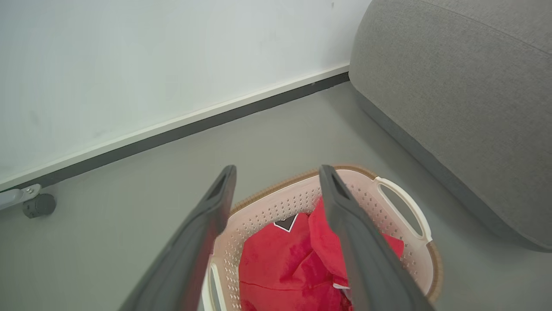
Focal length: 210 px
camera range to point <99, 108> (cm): 48.1
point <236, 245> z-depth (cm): 35.9
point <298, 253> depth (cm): 34.5
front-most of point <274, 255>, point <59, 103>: point <274, 255>
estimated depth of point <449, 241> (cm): 41.7
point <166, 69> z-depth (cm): 48.5
